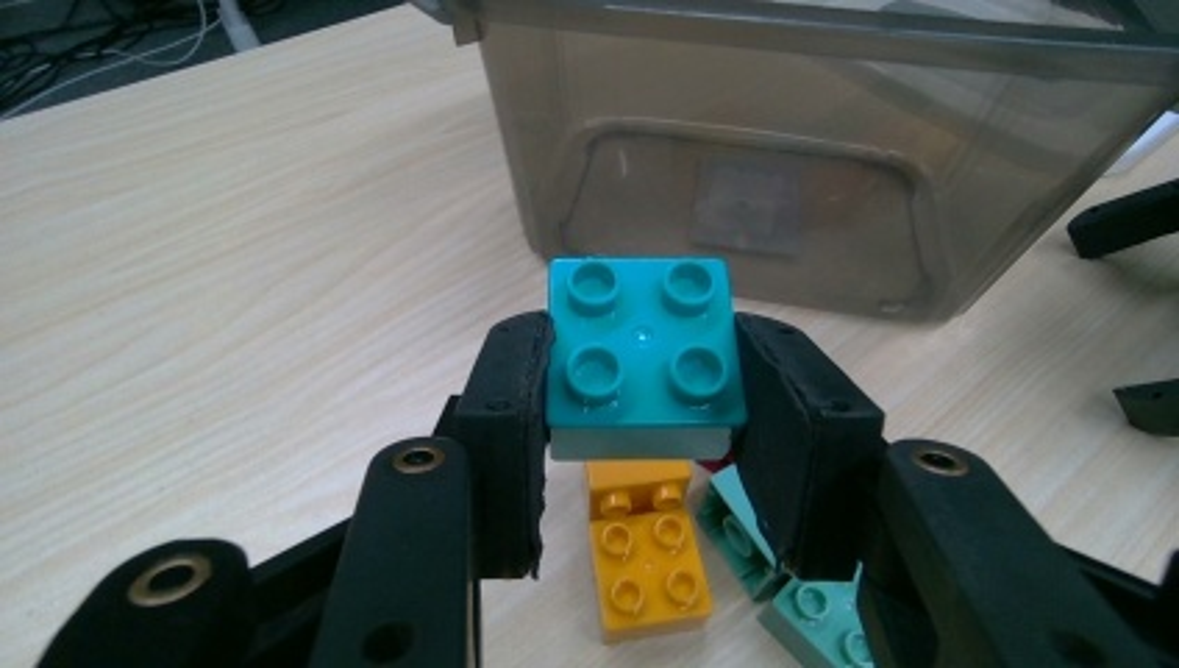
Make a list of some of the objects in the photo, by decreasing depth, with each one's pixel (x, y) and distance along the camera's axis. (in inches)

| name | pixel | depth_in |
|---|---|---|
| gray translucent plastic bin | [896, 160] | 7.5 |
| orange toy brick | [618, 488] | 7.2 |
| orange toy brick | [649, 571] | 7.0 |

